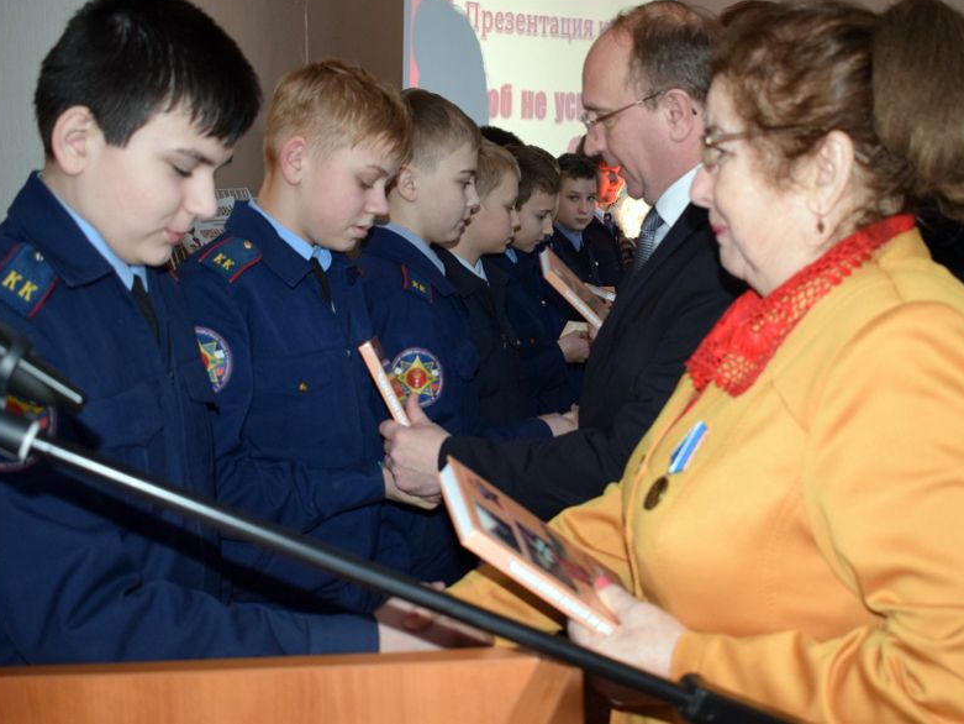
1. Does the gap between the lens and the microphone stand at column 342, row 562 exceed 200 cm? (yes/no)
No
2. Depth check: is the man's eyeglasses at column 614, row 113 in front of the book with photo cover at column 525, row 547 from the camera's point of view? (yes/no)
No
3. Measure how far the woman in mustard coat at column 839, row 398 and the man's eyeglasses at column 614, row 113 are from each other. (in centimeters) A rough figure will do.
96 cm
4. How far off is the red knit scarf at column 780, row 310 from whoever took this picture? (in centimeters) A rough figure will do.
152 cm
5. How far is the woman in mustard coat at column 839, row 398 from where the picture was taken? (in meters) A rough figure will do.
1.39 m
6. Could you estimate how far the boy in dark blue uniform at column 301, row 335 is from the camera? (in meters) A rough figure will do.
2.20 m
